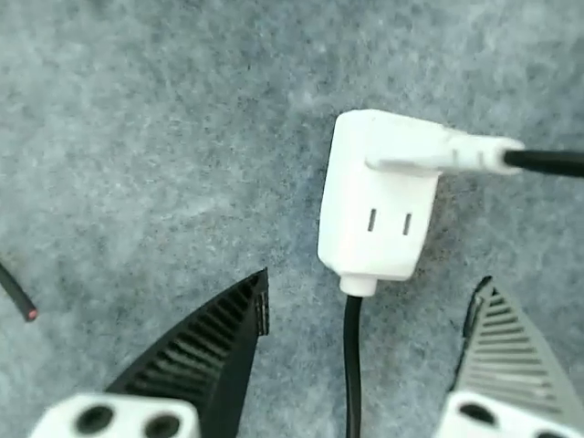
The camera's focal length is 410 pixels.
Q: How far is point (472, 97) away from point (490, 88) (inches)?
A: Around 0.2 in.
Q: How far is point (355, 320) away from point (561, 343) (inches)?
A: Around 2.7 in.
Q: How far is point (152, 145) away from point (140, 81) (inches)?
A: Around 0.9 in.
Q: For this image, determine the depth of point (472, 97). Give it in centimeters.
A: Roughly 13.1 cm from the viewpoint.
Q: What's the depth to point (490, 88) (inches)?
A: It's 5.1 in away.
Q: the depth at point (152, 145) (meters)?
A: Close to 0.154 m.
